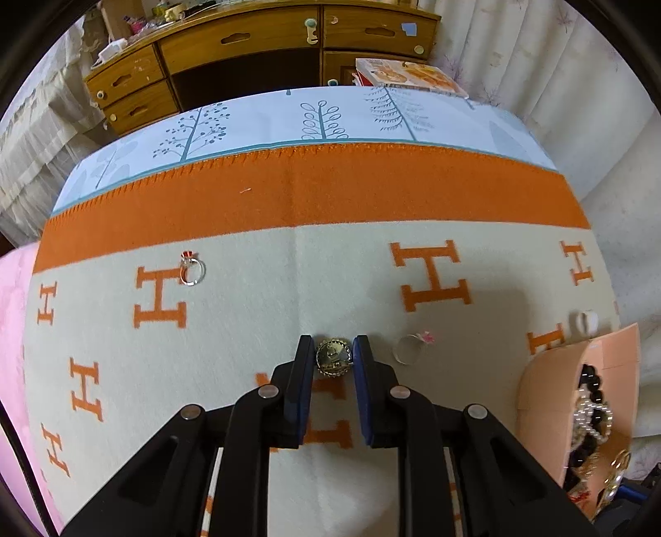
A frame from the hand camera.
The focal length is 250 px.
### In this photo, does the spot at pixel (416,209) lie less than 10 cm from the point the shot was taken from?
No

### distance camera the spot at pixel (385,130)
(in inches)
7.7 in

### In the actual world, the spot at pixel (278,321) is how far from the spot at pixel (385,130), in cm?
18.6 cm

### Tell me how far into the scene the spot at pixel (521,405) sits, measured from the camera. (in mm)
114 mm

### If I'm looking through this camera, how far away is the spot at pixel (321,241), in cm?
15.3 cm

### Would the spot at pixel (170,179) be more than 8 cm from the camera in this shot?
Yes

